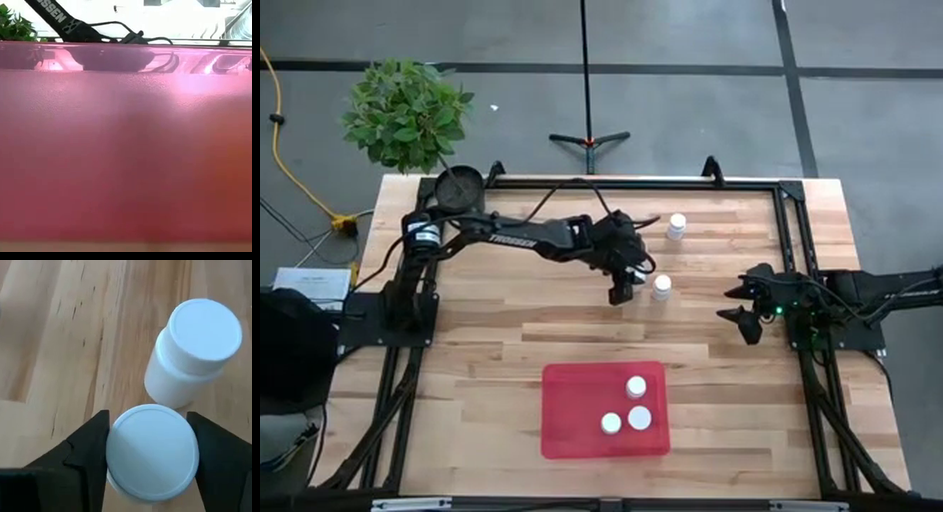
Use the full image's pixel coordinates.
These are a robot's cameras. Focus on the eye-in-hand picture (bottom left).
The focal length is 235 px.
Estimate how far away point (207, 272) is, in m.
0.221
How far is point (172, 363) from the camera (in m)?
0.119
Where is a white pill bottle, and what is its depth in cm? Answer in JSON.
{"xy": [152, 452], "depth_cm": 8.6}
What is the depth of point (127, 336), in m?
0.187
